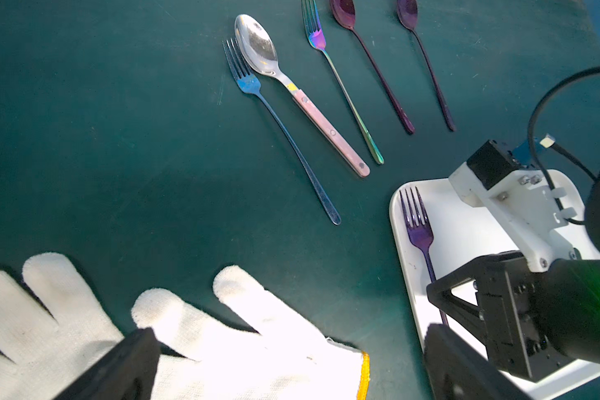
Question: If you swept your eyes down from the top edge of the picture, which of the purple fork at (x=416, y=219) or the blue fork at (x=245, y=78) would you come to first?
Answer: the blue fork

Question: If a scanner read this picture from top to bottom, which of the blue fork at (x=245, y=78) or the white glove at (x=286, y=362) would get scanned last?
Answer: the white glove

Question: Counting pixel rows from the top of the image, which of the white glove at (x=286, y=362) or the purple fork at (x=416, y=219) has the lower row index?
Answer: the purple fork

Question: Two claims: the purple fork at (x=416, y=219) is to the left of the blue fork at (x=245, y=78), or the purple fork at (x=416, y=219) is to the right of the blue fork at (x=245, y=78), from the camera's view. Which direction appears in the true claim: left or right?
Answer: right

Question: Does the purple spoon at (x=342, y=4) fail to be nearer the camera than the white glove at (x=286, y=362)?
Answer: yes

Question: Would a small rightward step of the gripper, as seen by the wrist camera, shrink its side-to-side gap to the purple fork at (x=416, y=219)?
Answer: yes

